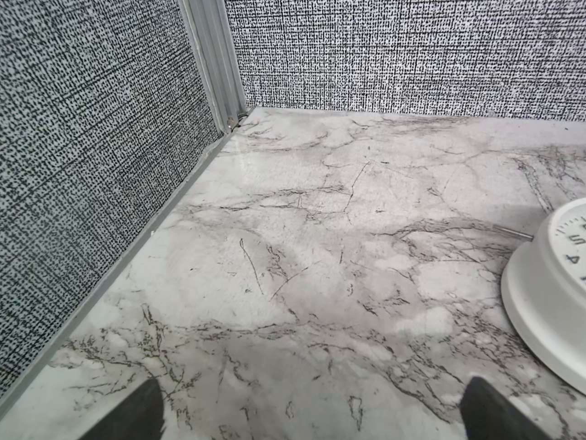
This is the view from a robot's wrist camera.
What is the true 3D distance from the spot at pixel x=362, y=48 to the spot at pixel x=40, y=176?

roughly 378 millimeters

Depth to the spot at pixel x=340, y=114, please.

roughly 410 millimeters

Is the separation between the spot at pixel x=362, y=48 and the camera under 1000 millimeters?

yes

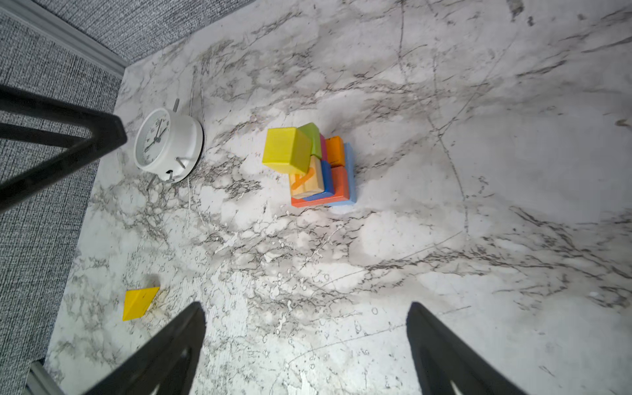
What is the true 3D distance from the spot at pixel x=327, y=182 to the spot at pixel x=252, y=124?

roughly 182 millimeters

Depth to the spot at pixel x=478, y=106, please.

roughly 198 millimeters

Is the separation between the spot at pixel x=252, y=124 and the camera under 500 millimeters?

yes

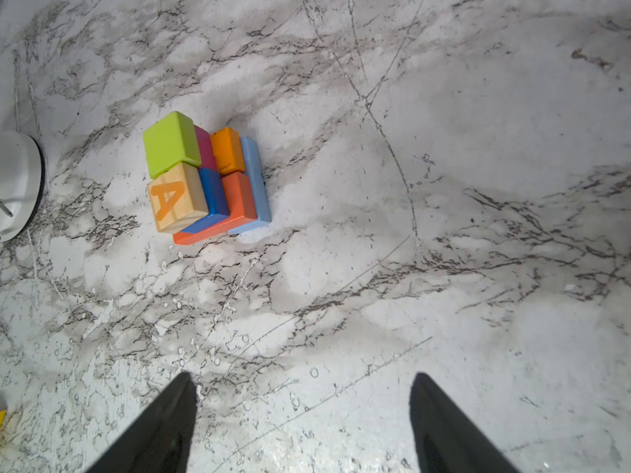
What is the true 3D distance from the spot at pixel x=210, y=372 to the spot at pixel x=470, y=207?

roughly 203 millimeters

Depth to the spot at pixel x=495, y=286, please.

roughly 170 millimeters

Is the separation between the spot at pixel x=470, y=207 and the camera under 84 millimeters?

no

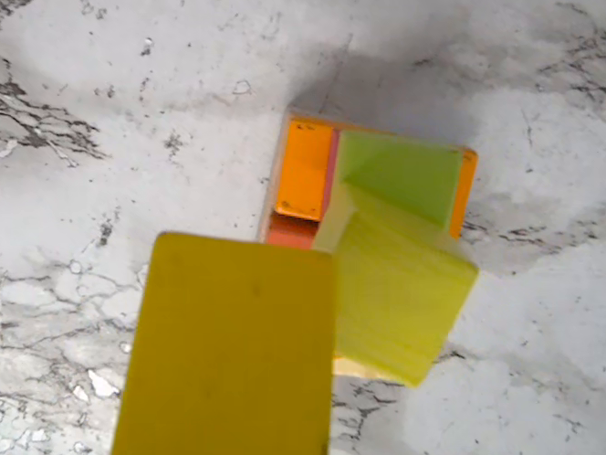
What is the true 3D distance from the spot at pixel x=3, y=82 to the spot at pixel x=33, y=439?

roughly 134 millimeters

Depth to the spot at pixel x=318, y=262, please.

roughly 101 millimeters

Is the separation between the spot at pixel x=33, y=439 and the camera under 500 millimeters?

yes

